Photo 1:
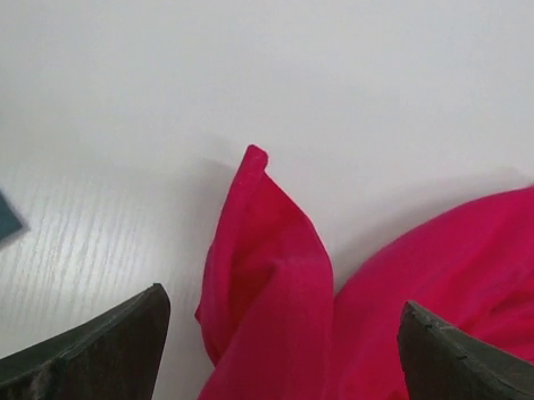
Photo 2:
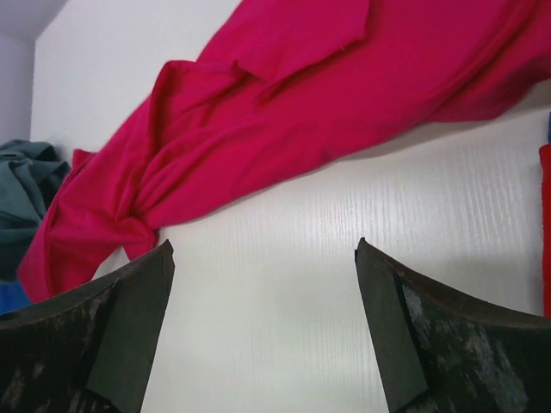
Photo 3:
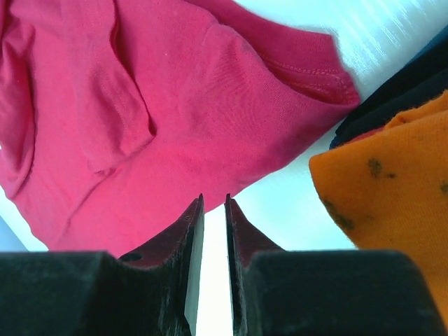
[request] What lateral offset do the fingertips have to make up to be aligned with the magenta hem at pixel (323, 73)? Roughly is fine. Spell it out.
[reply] Two inches right.
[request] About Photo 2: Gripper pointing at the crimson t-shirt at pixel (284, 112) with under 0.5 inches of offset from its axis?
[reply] No.
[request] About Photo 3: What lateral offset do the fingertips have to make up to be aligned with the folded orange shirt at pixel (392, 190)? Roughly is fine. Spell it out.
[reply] Two inches right.
